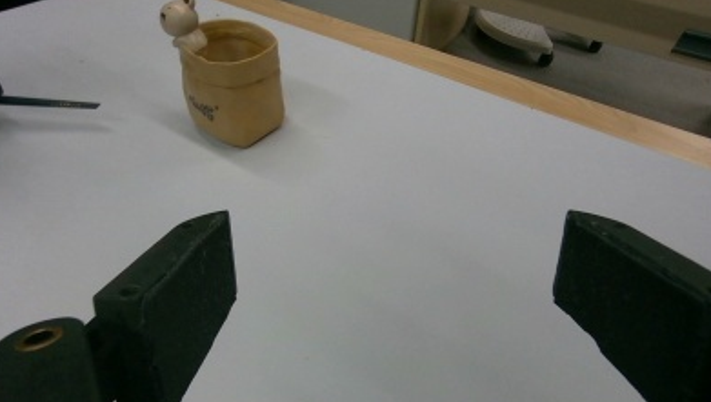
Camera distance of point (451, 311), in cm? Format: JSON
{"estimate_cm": 23.7}
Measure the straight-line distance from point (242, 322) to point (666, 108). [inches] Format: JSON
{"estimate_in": 74.8}
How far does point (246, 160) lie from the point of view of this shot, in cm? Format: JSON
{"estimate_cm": 32.2}
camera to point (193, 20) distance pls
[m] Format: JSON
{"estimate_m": 0.286}
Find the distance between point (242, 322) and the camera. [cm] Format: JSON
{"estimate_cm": 22.7}
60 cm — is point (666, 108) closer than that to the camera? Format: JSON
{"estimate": false}
